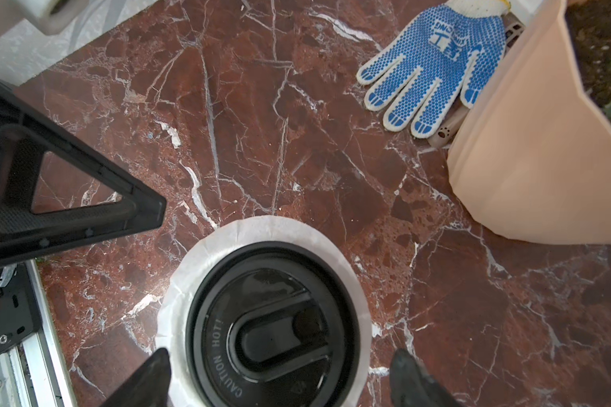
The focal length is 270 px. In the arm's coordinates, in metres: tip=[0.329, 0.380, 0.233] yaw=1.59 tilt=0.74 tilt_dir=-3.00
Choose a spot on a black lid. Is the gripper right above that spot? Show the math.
Black lid: at (272, 331)
Where the gripper would land: (287, 341)
Gap right in the picture ≈ -0.007 m
Gap up in the picture ≈ 0.003 m
Picture right, in the arm's axes = (cos(yaw), sin(yaw)) = (cos(1.59), sin(1.59)) = (-0.019, 1.000)
Picture up, in the arm's axes = (-sin(yaw), cos(yaw)) = (-1.000, -0.019)
Move = gap right · picture right + gap up · picture up = -0.007 · (-0.019, 1.000) + 0.003 · (-1.000, -0.019) = (-0.003, -0.007) m
New position = tip + move = (0.329, 0.380) + (-0.003, -0.007) = (0.326, 0.373) m
Distance to move = √((-0.003)² + (-0.007)²) = 0.008 m
Lined up (within 0.02 m)? 0.008 < 0.02, so yes
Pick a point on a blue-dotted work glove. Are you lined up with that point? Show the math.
Blue-dotted work glove: at (444, 53)
Where the gripper would land: (287, 341)
Gap right in the picture ≈ 0.192 m
Gap up in the picture ≈ 0.298 m
Picture right, in the arm's axes = (cos(yaw), sin(yaw)) = (cos(1.59), sin(1.59)) = (-0.019, 1.000)
Picture up, in the arm's axes = (-sin(yaw), cos(yaw)) = (-1.000, -0.019)
Move = gap right · picture right + gap up · picture up = 0.192 · (-0.019, 1.000) + 0.298 · (-1.000, -0.019) = (-0.302, 0.186) m
New position = tip + move = (0.329, 0.380) + (-0.302, 0.186) = (0.027, 0.566) m
Distance to move = √((-0.302)² + 0.186²) = 0.355 m
Lined up (within 0.02 m)? 0.355 ≥ 0.02, so no
